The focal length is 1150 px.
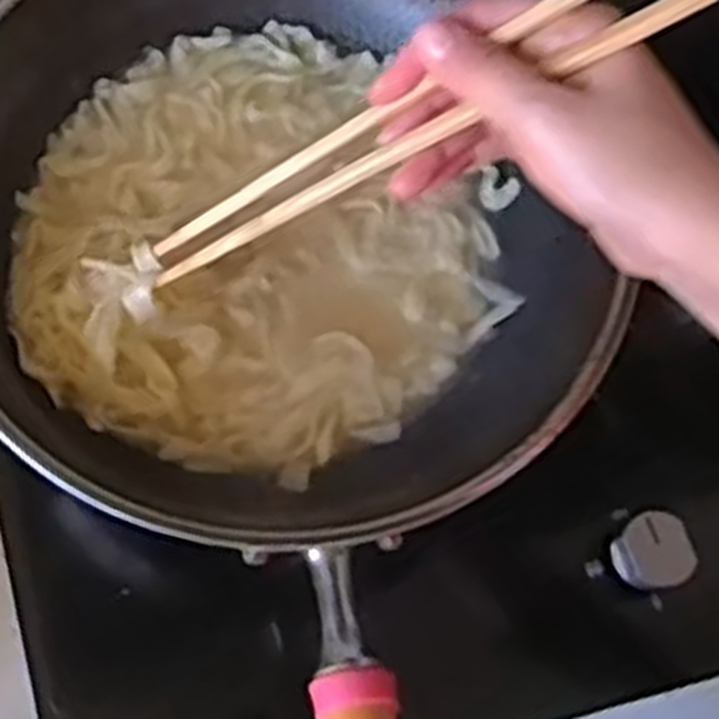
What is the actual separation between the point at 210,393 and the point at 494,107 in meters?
0.221

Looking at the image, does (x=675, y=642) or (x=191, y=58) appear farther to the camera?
(x=675, y=642)

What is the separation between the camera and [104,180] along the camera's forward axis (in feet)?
1.930

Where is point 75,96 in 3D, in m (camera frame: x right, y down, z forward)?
(-0.153, -0.142, 0.599)

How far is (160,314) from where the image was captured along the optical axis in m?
0.531

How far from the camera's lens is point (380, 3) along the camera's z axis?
0.620m

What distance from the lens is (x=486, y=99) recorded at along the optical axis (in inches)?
15.75

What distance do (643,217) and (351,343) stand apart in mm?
213

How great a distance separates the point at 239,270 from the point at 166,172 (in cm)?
6.9

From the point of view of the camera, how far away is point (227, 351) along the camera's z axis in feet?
1.854

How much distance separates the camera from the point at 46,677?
598 mm

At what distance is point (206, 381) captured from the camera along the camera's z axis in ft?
1.823

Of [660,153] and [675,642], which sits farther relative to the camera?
[675,642]

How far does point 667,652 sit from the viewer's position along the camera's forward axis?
2.906ft

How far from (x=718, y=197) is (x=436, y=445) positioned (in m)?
0.211

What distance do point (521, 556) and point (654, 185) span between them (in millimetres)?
552

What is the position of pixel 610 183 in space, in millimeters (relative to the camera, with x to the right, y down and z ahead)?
(80, -58, 385)

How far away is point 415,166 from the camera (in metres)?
0.439

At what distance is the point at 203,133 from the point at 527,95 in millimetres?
256

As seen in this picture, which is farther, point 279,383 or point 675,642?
point 675,642

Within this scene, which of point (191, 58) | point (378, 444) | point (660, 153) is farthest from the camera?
point (191, 58)

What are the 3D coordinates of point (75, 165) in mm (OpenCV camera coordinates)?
(-150, -102, 588)

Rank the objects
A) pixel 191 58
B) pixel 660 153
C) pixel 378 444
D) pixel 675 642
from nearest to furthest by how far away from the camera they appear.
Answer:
pixel 660 153 → pixel 378 444 → pixel 191 58 → pixel 675 642
